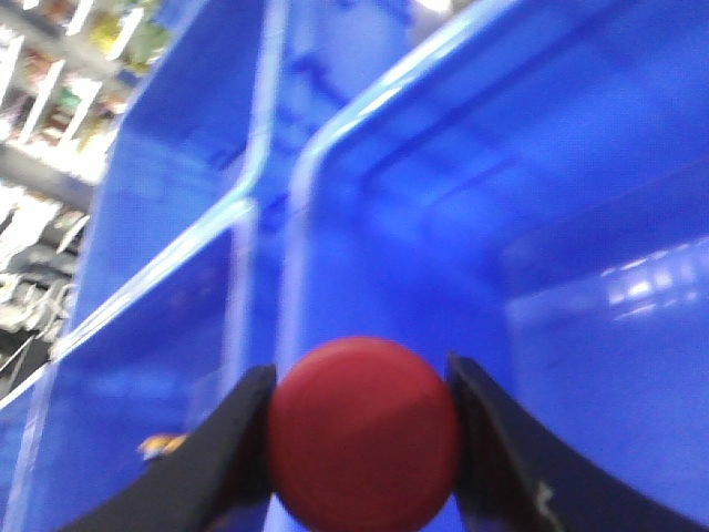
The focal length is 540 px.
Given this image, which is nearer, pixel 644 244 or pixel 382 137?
pixel 382 137

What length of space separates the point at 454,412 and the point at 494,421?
0.01 metres

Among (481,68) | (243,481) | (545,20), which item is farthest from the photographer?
(481,68)

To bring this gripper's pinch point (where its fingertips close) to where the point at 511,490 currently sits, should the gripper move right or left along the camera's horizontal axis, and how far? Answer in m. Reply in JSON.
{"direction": "right", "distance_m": 0.019}

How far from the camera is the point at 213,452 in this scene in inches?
3.15

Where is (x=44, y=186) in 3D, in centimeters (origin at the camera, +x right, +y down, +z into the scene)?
(-65.3, -14.2, 117.5)

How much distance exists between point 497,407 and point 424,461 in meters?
0.02

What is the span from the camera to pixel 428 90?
0.24 meters

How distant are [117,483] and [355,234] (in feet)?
1.57

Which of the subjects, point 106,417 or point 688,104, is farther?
point 106,417

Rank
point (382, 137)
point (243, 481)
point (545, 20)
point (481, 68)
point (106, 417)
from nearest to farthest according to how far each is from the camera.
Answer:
1. point (243, 481)
2. point (545, 20)
3. point (481, 68)
4. point (382, 137)
5. point (106, 417)

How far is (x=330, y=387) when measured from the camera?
9.8 centimetres

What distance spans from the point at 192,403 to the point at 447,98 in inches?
21.29

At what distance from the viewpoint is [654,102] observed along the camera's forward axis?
0.818 ft

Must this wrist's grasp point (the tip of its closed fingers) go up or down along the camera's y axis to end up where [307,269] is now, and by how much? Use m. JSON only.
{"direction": "up", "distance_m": 0.024}

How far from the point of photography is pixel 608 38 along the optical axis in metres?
0.22

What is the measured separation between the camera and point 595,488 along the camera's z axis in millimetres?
69

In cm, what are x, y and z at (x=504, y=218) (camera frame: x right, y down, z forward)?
(9.5, -2.1, 33.7)

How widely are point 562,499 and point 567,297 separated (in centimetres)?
27.6

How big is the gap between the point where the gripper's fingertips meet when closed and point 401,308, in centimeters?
17.6

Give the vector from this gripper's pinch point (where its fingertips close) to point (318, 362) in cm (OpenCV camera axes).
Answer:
(-0.9, -1.2, -1.6)

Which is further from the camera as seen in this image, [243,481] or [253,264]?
[253,264]

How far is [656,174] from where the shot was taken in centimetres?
29.6

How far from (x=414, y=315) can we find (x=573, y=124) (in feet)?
0.41

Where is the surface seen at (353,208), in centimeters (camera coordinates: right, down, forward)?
(0.2, -2.4, 29.3)

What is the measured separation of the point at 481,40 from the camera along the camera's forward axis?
0.717 ft

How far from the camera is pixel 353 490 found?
93 mm
